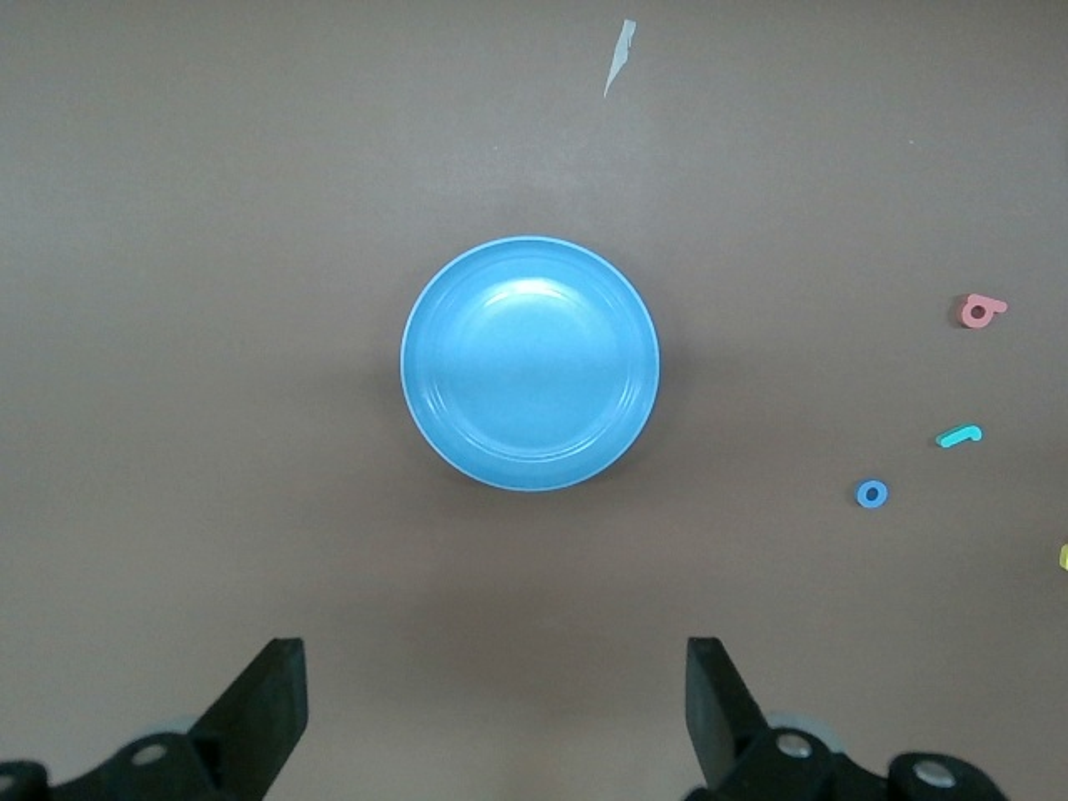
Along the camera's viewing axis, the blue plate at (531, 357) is 51.3 centimeters out.
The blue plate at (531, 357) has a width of 19.7 centimeters.
